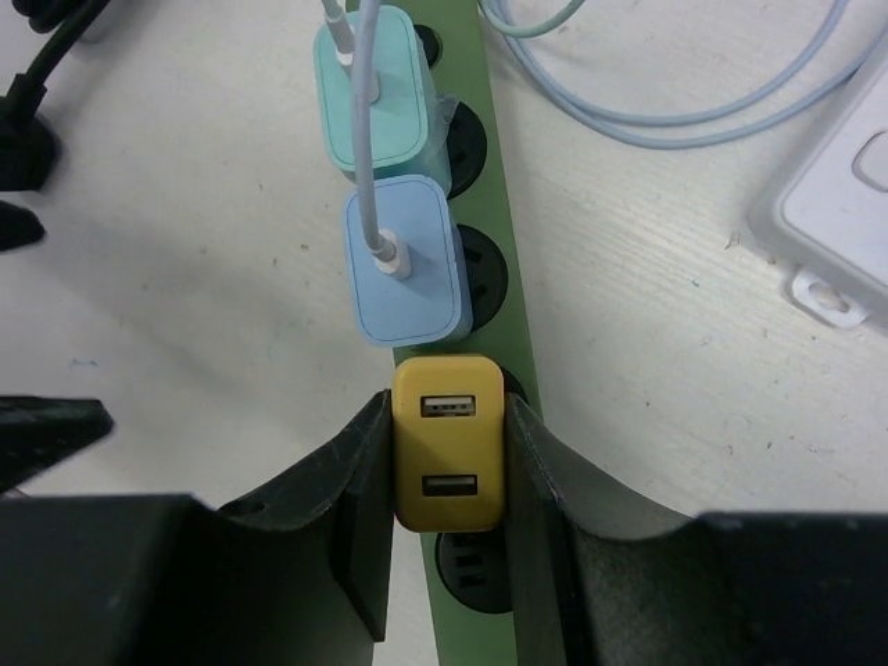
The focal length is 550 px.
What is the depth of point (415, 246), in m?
0.134
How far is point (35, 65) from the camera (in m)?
0.223
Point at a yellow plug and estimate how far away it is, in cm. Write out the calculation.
Pixel: (448, 398)
Opposite edges: (448, 355), (448, 532)
Size in pixels = 532 - 355 = 177 px
Real size ≈ 4.0 cm
Depth = focal length * real size / size in pixels = 550 * 4.0 / 177 = 12.4 cm
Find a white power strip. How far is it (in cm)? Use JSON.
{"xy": [822, 214], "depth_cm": 16.3}
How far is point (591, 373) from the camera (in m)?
0.211
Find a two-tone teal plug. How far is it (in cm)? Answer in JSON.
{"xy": [408, 135], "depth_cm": 13.5}
